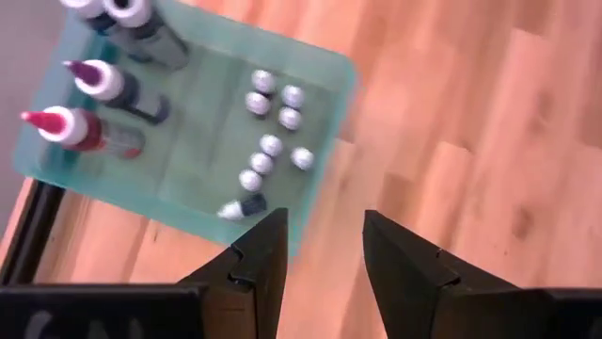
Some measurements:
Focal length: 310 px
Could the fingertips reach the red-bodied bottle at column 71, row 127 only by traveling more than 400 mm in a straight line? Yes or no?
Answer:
No
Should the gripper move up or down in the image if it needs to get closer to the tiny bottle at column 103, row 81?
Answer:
Up
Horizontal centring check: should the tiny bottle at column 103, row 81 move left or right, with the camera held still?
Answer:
Right
